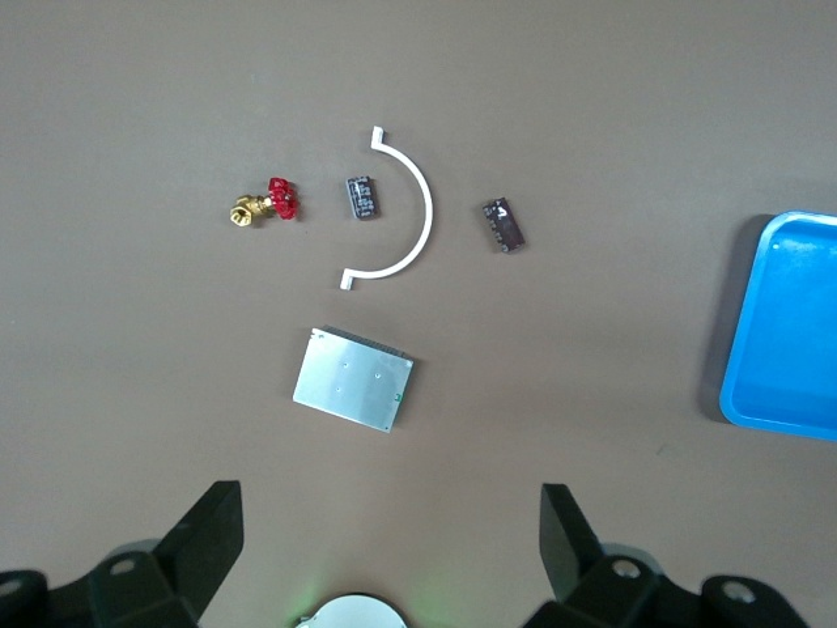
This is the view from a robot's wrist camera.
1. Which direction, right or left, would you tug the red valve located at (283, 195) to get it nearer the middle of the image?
right
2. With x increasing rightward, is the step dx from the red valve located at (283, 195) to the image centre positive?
yes
